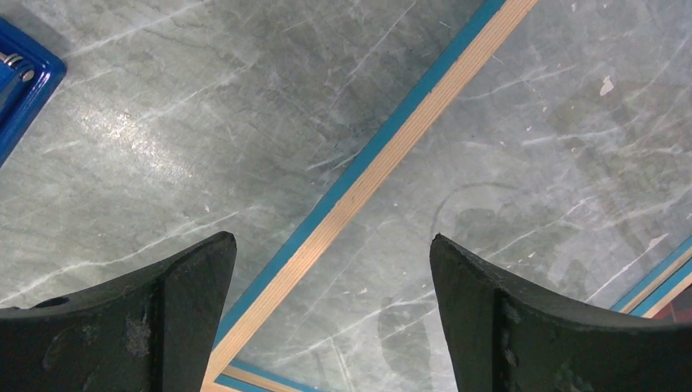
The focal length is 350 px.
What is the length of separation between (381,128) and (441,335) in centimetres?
19.4

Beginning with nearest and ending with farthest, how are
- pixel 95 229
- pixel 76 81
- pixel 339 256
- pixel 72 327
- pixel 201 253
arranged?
pixel 72 327 < pixel 201 253 < pixel 76 81 < pixel 95 229 < pixel 339 256

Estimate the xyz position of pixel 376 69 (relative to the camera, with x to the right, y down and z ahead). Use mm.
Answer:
(18, -73, 199)

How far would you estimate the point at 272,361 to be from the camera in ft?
0.884

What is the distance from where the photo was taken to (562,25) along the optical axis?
0.702 ft

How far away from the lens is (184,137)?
190mm

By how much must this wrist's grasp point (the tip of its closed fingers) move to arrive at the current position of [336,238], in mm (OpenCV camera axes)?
(0, 9, 89)

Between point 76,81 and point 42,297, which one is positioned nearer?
point 76,81

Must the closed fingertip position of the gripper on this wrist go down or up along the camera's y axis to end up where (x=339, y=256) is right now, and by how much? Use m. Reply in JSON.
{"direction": "down", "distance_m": 0.023}

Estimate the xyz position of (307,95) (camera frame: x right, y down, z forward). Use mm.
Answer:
(-21, -57, 196)

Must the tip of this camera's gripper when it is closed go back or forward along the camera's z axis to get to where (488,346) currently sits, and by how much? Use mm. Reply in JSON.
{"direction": "back", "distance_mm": 61}

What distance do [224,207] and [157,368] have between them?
0.427ft

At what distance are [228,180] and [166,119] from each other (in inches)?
1.81

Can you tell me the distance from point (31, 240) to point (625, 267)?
18.02 inches

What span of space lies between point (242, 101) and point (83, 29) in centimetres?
7.6

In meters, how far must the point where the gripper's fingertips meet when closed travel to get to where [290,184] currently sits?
0.075

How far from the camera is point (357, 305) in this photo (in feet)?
0.875

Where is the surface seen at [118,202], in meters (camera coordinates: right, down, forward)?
(-0.127, 0.003, 0.195)

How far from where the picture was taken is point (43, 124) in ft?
0.564

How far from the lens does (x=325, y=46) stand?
18.8 cm

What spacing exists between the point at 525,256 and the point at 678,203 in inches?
6.03

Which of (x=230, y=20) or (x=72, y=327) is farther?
(x=230, y=20)

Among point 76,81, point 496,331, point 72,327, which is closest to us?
point 72,327

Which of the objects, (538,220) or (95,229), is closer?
(95,229)

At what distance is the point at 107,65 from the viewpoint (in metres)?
0.168

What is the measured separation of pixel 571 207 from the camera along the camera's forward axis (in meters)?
0.278

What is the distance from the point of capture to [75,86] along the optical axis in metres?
0.168
